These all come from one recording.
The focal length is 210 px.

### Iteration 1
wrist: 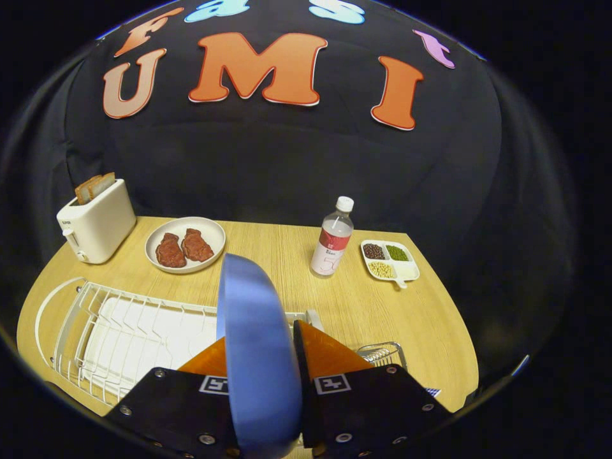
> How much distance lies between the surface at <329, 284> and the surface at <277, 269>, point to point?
11.5 cm
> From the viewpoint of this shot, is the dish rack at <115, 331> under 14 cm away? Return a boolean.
false
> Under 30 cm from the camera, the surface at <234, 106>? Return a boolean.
false
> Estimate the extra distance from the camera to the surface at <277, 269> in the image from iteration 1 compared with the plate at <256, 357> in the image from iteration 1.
35.8 cm
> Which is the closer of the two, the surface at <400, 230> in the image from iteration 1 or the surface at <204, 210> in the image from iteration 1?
the surface at <204, 210> in the image from iteration 1

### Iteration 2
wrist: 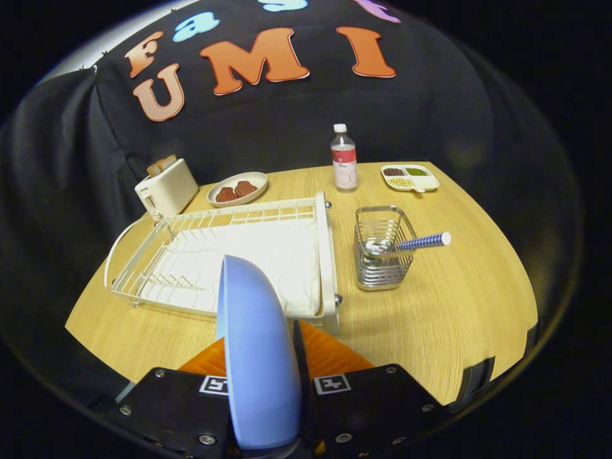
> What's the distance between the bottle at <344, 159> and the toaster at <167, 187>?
49.9 cm
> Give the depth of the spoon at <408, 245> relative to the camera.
21.3 cm
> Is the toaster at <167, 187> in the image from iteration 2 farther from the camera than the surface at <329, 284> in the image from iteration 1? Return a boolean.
true
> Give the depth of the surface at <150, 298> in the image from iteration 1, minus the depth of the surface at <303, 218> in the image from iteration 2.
-21.3 cm
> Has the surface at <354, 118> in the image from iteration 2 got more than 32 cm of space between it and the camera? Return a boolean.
true
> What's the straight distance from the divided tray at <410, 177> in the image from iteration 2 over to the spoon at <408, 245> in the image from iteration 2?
38.4 cm
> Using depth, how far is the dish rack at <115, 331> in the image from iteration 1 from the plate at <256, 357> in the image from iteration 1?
34.7 cm
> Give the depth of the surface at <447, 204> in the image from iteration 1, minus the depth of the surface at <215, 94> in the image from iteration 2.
12.0 cm
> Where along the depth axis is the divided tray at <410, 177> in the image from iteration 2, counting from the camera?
50.5 cm
